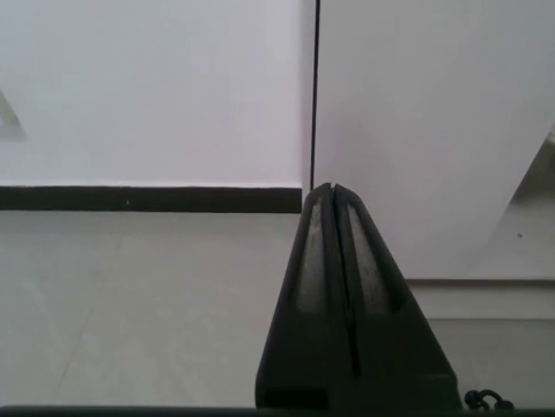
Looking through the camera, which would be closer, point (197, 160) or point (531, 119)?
point (531, 119)

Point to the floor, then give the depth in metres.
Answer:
(108,302), 0.604 metres

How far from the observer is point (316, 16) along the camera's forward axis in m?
0.26

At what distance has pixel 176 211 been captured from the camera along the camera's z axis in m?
0.70

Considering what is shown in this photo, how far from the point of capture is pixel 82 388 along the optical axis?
52.2cm

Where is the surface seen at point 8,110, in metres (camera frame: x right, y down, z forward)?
(-0.405, -0.148, 0.596)

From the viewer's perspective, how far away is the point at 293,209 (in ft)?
2.26

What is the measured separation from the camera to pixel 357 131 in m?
0.32

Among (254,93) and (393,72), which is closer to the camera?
(393,72)

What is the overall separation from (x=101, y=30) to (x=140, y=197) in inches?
10.90

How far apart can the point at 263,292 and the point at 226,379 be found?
139 millimetres

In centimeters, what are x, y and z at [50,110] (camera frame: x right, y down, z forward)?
(-34.5, -14.9, 59.7)

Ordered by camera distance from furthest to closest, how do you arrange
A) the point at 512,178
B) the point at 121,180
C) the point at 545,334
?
1. the point at 121,180
2. the point at 545,334
3. the point at 512,178

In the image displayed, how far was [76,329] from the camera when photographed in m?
0.58

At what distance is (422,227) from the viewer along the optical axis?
40.5 centimetres

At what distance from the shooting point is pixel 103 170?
66.7 centimetres

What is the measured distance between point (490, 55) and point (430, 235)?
204 mm

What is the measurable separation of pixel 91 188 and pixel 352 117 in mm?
539
